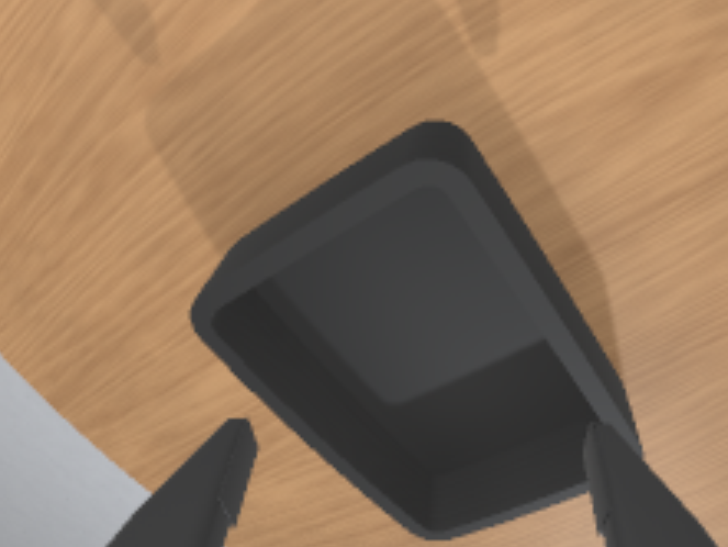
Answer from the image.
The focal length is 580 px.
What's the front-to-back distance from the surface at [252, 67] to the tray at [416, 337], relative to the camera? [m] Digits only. 0.033
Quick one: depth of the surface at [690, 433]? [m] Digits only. 0.187
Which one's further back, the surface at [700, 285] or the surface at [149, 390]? surface at [149, 390]
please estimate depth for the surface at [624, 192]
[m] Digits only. 0.144
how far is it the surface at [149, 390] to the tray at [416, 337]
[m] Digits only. 0.112
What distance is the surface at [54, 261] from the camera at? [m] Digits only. 0.191
